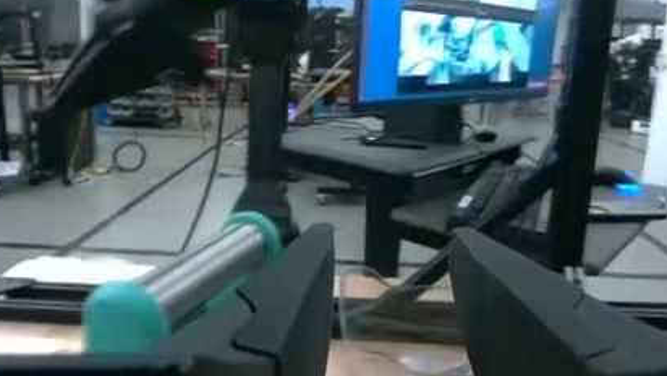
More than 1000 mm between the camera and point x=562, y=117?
no
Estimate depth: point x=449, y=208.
94.2 cm
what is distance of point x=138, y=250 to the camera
292.5 cm
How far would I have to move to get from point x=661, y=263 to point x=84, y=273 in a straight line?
301.5 cm
